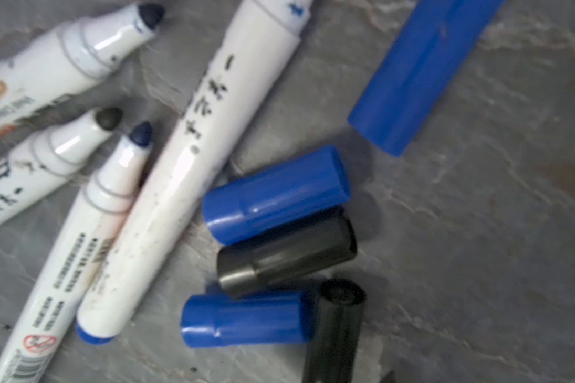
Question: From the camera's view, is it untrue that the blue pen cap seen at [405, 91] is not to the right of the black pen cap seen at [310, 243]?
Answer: yes

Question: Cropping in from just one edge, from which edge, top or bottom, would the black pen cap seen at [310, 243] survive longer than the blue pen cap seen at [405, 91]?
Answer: top

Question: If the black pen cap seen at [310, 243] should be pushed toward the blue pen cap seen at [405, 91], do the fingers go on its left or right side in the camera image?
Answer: left

